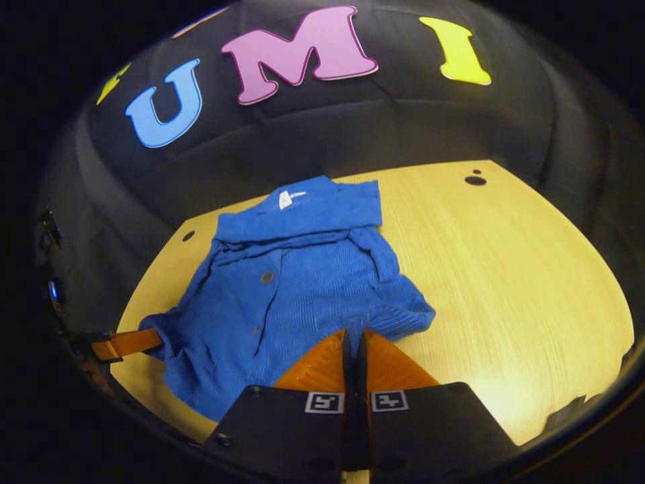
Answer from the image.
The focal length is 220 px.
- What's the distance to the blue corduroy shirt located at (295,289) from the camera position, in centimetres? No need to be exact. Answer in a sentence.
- The z-distance from the camera to the blue corduroy shirt located at (295,289) is 28 centimetres.
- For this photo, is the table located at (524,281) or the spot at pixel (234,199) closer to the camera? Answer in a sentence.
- In the comparison between the table located at (524,281) and the spot at pixel (234,199), the closer to the camera is the table located at (524,281).
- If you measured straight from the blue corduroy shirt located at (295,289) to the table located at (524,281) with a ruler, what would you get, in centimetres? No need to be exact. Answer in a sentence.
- distance from the blue corduroy shirt located at (295,289) to the table located at (524,281) is roughly 30 centimetres
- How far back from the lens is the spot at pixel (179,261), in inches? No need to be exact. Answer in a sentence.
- The z-distance from the camera to the spot at pixel (179,261) is 21 inches.
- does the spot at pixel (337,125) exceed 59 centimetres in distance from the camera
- No
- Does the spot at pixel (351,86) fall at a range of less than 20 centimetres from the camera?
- No
